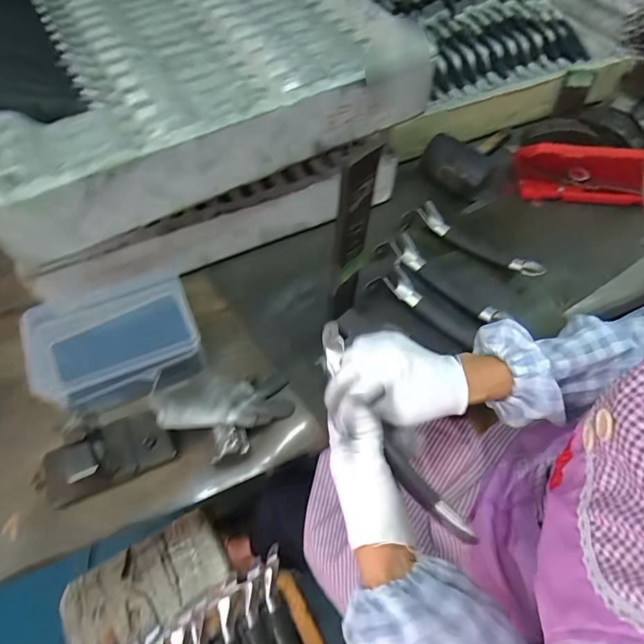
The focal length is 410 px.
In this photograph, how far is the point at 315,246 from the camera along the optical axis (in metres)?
0.678

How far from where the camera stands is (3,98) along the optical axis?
0.487m

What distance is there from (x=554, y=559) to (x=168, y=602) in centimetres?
72.6

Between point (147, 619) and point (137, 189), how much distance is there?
735 millimetres

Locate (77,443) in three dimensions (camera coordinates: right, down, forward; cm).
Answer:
(-24.3, 12.1, 41.0)

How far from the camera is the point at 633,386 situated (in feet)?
0.787

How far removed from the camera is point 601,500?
0.259 m

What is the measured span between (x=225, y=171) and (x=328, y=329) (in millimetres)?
224

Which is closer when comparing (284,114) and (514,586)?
(514,586)

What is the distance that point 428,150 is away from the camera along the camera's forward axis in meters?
0.721

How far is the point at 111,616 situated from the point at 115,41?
35.42 inches

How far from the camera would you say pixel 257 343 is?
21.94 inches

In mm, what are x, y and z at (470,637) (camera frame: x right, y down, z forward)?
(97, 205, 268)

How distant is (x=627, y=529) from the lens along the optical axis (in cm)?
23.2

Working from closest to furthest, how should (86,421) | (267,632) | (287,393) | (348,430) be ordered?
(348,430), (86,421), (287,393), (267,632)

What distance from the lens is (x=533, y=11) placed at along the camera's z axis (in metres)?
0.915

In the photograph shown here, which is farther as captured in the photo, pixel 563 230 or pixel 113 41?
pixel 563 230

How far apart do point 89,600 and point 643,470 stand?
0.870 m

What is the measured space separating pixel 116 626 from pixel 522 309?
0.854 metres

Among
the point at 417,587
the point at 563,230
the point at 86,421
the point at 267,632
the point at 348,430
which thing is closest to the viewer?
the point at 417,587

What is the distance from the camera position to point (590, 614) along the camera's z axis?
22.1 cm

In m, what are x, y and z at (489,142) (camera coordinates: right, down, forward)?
(0.312, -0.334, 0.767)

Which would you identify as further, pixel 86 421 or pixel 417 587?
pixel 86 421
